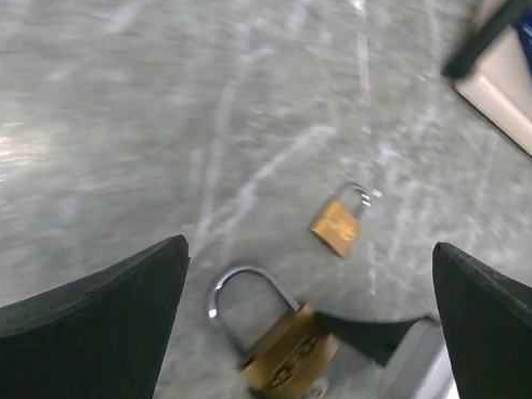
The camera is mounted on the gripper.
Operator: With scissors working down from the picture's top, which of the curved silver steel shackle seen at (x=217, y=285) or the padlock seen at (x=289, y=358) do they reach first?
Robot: the curved silver steel shackle
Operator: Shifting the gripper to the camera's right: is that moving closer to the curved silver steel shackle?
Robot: no
